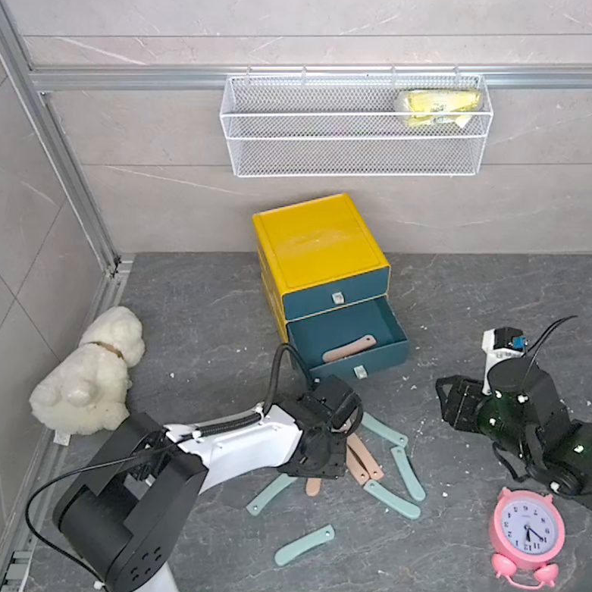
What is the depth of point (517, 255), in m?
1.235
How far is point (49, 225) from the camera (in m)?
1.053
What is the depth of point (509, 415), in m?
0.628
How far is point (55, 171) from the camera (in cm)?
105.5
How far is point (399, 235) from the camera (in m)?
1.220
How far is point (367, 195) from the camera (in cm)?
114.8
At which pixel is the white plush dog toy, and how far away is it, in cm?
(84, 393), 86.9 cm
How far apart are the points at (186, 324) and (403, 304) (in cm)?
44.5
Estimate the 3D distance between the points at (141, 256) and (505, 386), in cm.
92.2
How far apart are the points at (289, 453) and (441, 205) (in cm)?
71.1
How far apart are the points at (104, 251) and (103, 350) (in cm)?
34.5
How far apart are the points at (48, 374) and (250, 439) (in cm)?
55.3
